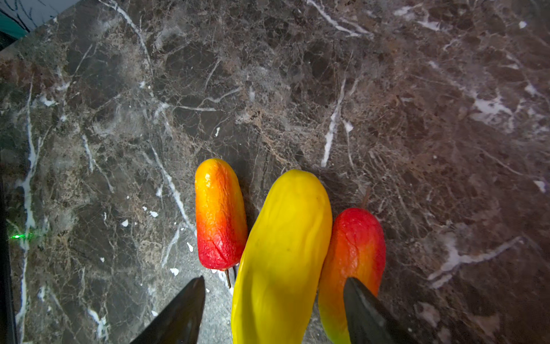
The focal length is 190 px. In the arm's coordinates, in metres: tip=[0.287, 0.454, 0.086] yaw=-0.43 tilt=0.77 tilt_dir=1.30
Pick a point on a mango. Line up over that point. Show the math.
Mango: pixel (354, 247)
Where the gripper would land: (274, 279)
Error right in the image ≈ 0.047 m
Error up in the image ≈ 0.014 m
Image right, in the arm's axes = (cos(yaw), sin(yaw)) = (cos(-0.43), sin(-0.43)) = (0.909, -0.417)
Image up, in the arm's axes = (-sin(yaw), cos(yaw)) = (0.417, 0.909)
Move = error right × image right + error up × image up = 0.047 × (0.909, -0.417) + 0.014 × (0.417, 0.909) = (0.049, -0.007) m
Goal = tip + move = (0.287, 0.454) + (0.049, -0.007) = (0.336, 0.447) m
Length of the move = √(0.049² + (-0.007)²) = 0.049 m
Already lined up (within 0.02 m)? 0.049 ≥ 0.02, so no
